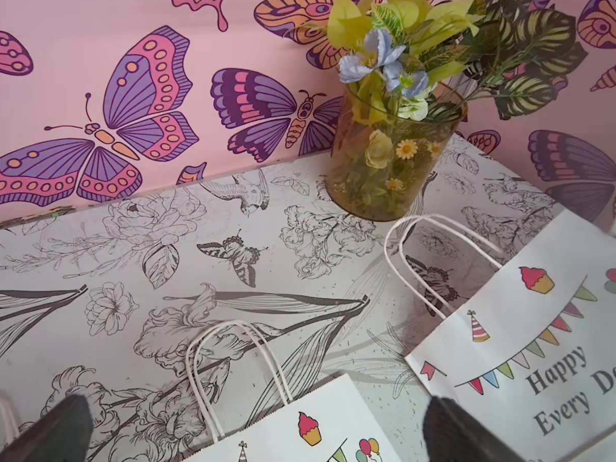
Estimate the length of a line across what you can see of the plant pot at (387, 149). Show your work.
Physical span ≈ 14.1 cm
Edge pixels: (335, 136), (437, 159)
Apparent span = sqrt((437 - 335)^2 + (159 - 136)^2) = 105 px
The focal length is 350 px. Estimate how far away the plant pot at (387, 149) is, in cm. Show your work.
Distance = focal length * physical span / apparent span = 350 * 14.1 / 105 = 47.0 cm
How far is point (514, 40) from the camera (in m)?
0.411
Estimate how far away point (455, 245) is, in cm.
50.7
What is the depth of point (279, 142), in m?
0.620
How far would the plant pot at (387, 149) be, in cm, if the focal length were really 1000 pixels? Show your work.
Distance = focal length * physical span / apparent span = 1000 * 14.1 / 105 = 134.3 cm
